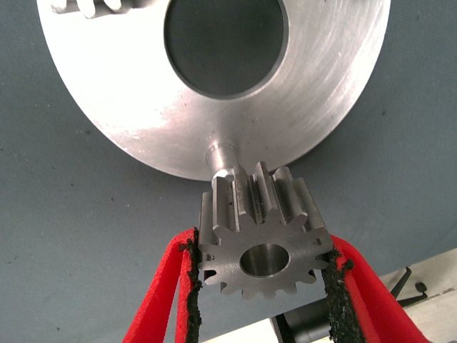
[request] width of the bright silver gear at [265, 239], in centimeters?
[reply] Roughly 3.7 cm.
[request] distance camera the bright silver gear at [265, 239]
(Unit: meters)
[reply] Roughly 0.079 m.
